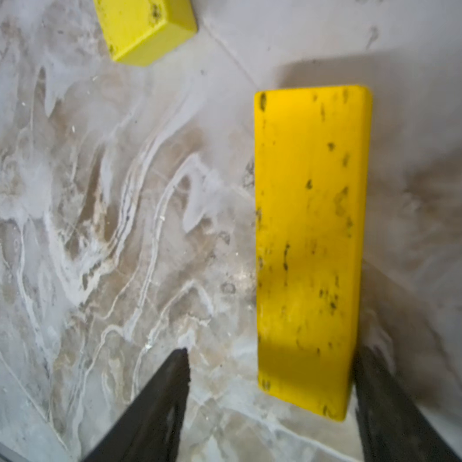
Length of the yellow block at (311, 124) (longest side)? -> Best guess, 90 mm.
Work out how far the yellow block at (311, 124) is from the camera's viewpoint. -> Maybe 75 mm.
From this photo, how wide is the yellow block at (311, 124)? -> About 30 mm across.
